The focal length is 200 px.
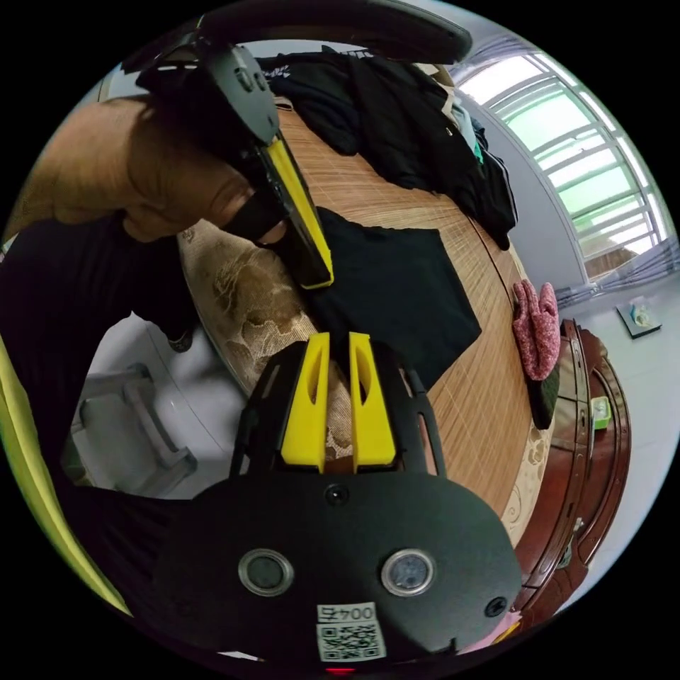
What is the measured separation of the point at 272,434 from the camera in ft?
0.217

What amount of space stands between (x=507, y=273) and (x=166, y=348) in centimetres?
152.3

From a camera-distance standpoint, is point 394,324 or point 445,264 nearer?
point 394,324

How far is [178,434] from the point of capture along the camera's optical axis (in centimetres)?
54.1

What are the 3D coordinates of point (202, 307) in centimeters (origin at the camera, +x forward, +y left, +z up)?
(23.8, 19.7, 5.6)

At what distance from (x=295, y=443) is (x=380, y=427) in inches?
1.25

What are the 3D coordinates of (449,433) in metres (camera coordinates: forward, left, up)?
(0.290, -0.185, -0.149)

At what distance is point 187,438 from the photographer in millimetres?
555

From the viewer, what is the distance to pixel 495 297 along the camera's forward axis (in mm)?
542

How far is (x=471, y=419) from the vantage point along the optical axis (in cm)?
33.3

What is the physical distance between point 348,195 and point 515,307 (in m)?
0.851

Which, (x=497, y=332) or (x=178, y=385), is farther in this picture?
(x=178, y=385)

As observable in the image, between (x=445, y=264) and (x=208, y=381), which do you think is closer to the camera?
(x=445, y=264)

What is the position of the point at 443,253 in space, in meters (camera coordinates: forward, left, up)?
(0.316, -0.189, 0.171)

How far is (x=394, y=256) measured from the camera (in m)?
0.257

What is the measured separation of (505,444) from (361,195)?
75.1 centimetres

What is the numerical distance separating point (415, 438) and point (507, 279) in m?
1.024

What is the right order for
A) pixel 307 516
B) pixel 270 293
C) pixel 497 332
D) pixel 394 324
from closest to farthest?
pixel 307 516
pixel 270 293
pixel 394 324
pixel 497 332

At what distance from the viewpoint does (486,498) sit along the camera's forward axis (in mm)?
350

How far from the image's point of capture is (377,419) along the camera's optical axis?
0.072 metres

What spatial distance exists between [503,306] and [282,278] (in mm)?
755

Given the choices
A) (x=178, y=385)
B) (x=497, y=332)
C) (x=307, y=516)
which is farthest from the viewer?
(x=178, y=385)

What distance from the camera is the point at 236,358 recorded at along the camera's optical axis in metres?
0.239
